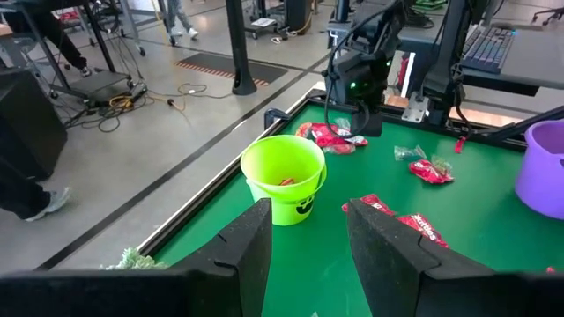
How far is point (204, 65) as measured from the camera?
3.576 m

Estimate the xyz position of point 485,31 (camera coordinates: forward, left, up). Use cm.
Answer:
(115.9, -82.2, 53.5)

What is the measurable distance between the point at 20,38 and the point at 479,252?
9.790ft

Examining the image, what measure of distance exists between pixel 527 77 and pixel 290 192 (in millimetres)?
900

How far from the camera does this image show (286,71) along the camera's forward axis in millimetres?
3352

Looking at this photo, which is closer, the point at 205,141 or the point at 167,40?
the point at 205,141

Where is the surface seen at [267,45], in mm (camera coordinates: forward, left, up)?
(4125, 247, 1682)

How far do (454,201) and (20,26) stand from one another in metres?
3.384

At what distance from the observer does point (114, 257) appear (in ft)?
4.834

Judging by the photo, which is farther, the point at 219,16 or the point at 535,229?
the point at 219,16

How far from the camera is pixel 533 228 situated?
1.654 feet

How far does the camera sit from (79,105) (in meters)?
2.833

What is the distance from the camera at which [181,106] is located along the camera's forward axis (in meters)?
2.787

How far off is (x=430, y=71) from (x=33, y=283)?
0.783 metres

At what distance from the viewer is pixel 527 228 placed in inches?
19.87

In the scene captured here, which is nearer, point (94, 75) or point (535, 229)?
point (535, 229)

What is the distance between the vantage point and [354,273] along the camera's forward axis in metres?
0.452
